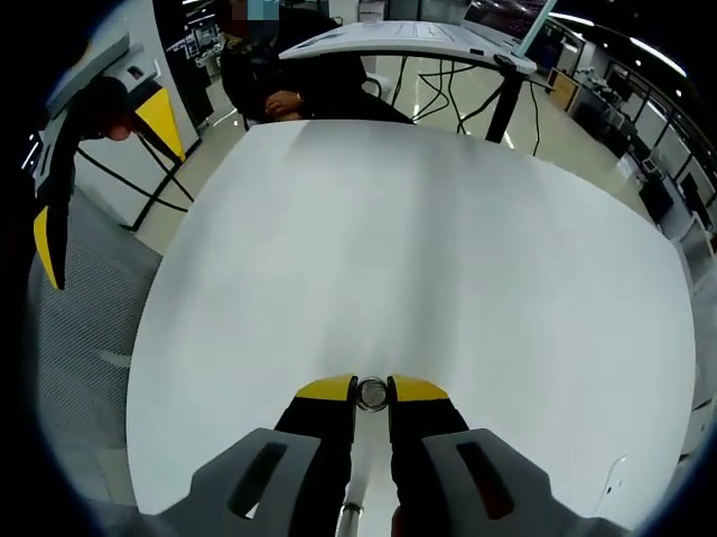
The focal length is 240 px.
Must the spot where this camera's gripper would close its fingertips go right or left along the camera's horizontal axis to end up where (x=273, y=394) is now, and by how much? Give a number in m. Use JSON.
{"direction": "left", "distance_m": 0.072}

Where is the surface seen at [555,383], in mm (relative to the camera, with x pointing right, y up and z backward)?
(163, -96, -142)

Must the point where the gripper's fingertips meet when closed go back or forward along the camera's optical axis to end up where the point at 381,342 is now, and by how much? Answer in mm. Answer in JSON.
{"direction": "forward", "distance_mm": 40}

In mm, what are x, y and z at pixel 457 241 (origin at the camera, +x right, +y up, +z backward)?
(81, 29, -203)

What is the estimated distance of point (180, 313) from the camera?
6.78 inches

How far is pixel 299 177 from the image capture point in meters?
0.242

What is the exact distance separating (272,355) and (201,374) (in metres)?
0.073

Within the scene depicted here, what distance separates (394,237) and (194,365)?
0.211 metres

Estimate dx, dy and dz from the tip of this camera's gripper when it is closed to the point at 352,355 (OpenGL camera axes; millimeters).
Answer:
(-15, 4, -36)

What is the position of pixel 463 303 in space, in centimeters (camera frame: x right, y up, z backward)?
(7.6, -2.4, -17.7)

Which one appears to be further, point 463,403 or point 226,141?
point 226,141

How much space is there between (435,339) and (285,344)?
0.366 feet

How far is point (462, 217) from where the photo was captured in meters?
0.215

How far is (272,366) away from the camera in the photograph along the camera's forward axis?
157 millimetres

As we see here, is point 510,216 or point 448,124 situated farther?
point 448,124

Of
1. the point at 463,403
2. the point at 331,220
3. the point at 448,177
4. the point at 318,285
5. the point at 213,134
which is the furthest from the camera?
the point at 213,134

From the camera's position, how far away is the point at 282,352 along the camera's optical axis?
162 mm

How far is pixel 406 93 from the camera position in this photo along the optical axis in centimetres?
183.1

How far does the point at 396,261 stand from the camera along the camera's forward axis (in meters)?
0.194

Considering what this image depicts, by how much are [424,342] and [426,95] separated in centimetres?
253.8

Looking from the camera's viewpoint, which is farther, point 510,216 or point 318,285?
point 510,216

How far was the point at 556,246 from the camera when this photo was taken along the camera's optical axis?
20.2 cm

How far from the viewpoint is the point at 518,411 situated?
0.447ft

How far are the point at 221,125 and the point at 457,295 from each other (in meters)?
2.738

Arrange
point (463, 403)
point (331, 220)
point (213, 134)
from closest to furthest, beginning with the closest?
point (463, 403) → point (331, 220) → point (213, 134)

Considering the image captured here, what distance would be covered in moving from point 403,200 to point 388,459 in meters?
0.223

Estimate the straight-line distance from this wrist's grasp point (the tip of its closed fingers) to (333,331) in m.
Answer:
0.056
